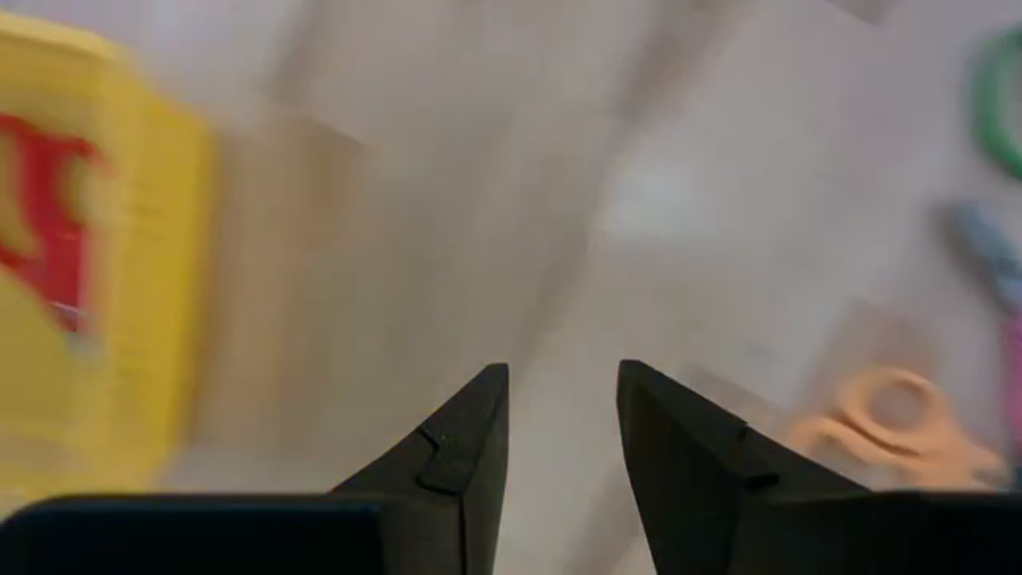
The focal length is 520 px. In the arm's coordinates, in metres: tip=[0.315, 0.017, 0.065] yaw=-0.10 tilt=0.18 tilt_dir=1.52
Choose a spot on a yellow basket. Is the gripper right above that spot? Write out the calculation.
Yellow basket: at (69, 71)
Spot straight below the gripper: (546, 306)
Gap right in the picture: about -0.142 m
Gap up in the picture: about 0.076 m
Picture right, in the arm's axes = (cos(yaw), sin(yaw)) = (cos(-0.10), sin(-0.10)) = (0.995, -0.100)
Picture up, in the arm's axes = (-sin(yaw), cos(yaw)) = (0.100, 0.995)
Move = gap right * picture right + gap up * picture up = -0.142 * (0.995, -0.100) + 0.076 * (0.100, 0.995) = (-0.134, 0.090) m
Goal = tip + move = (0.315, 0.017) + (-0.134, 0.090) = (0.181, 0.107) m
Distance to move = sqrt((-0.134)^2 + 0.090^2) = 0.161 m
Lined up (within 0.02 m)? 0.161 >= 0.02, so no
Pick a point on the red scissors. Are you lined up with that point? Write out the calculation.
Red scissors: at (51, 270)
Spot straight below the gripper: (546, 306)
Gap right in the picture: about -0.177 m
Gap up in the picture: about 0.014 m
Picture right, in the arm's axes = (cos(yaw), sin(yaw)) = (cos(-0.10), sin(-0.10)) = (0.995, -0.100)
Picture up, in the arm's axes = (-sin(yaw), cos(yaw)) = (0.100, 0.995)
Move = gap right * picture right + gap up * picture up = -0.177 * (0.995, -0.100) + 0.014 * (0.100, 0.995) = (-0.175, 0.032) m
Goal = tip + move = (0.315, 0.017) + (-0.175, 0.032) = (0.140, 0.049) m
Distance to move = sqrt((-0.175)^2 + 0.032^2) = 0.178 m
Lined up (within 0.02 m)? 0.178 >= 0.02, so no
